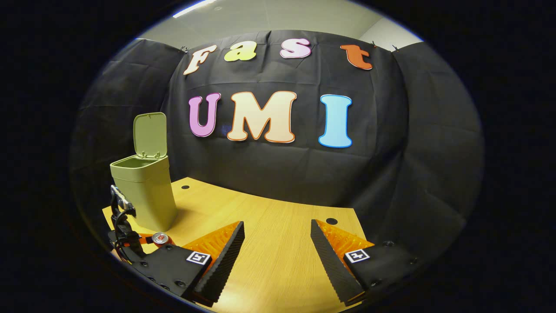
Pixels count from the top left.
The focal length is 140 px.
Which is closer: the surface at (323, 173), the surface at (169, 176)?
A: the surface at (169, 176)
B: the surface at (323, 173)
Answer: A
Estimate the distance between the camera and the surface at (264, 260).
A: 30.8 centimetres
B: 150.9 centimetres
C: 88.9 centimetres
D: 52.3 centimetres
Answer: A
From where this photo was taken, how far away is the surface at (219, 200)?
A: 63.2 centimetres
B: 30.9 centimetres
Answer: A
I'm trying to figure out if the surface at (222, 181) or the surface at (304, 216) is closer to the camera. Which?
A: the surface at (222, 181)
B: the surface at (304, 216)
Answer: B
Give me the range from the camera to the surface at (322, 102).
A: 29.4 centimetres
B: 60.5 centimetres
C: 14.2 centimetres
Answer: B
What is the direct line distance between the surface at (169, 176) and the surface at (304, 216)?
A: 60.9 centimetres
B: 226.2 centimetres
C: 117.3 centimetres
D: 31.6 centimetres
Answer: A
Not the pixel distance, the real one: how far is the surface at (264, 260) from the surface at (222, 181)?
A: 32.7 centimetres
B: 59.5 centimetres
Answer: B
